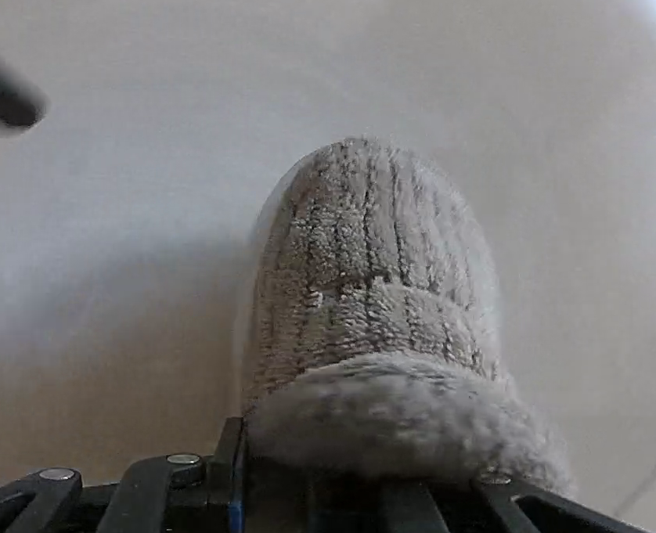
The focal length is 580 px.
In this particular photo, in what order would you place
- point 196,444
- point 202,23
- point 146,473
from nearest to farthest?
point 146,473
point 196,444
point 202,23

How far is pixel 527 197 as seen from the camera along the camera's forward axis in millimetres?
238

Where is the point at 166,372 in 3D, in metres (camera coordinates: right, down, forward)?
(-0.057, 0.037, 0.191)

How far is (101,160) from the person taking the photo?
221mm

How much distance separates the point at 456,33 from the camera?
0.274 m

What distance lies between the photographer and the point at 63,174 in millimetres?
217

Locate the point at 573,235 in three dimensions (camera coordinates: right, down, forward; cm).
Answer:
(10.9, -1.4, 23.3)

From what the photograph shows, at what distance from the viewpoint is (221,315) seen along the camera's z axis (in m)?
0.202

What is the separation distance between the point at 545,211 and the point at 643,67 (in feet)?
0.482

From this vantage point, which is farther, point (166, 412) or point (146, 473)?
point (166, 412)

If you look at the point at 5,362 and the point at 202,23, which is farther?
the point at 202,23

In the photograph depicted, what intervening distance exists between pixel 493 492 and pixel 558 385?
0.480ft

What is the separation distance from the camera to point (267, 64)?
250mm

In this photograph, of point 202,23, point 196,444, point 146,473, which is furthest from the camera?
point 202,23

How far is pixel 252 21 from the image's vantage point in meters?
0.261

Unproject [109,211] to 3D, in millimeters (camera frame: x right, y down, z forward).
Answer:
(-86, -22, 213)

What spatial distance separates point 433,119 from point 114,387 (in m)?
0.176

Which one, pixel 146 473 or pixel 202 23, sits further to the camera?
pixel 202 23

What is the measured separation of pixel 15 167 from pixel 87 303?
0.247 feet

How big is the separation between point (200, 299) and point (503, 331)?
11.7 cm

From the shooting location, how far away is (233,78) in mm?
245

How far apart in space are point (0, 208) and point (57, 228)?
3.0 cm

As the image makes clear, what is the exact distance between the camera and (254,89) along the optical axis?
0.799 feet
